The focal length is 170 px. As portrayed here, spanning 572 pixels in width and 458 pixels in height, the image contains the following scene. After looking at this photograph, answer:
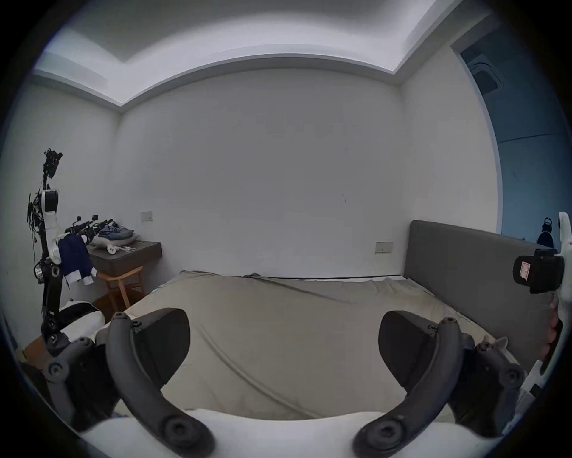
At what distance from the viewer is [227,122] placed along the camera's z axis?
1165 mm

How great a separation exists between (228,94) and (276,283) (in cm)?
164.2

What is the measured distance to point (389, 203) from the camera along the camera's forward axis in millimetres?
1208

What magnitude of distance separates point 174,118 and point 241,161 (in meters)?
0.904

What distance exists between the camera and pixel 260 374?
447 mm

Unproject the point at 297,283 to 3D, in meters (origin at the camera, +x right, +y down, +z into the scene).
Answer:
(0.082, 0.402, 1.235)

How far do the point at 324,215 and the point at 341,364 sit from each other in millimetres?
985

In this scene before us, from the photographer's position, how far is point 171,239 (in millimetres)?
1326

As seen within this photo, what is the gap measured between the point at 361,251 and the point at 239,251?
38.77 inches

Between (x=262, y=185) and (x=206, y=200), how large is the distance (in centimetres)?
47.6

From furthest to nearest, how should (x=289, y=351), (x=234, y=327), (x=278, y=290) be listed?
(x=278, y=290) → (x=234, y=327) → (x=289, y=351)

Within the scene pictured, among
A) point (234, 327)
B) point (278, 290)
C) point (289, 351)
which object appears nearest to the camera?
point (289, 351)

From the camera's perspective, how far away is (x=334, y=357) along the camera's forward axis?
1.726 ft

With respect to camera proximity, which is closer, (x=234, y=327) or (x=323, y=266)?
(x=234, y=327)

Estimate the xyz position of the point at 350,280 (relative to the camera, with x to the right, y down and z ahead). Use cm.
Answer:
(51.8, 41.1, 127.5)

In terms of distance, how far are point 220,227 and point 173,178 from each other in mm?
646

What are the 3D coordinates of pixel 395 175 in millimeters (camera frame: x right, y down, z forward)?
(903, -448, 1167)

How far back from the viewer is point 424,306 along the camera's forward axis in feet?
2.448

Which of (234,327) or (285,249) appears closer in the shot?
(234,327)

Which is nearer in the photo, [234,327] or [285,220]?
[234,327]

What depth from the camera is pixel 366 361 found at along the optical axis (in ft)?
1.561

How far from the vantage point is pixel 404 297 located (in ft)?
2.988

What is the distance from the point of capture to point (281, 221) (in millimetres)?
1269
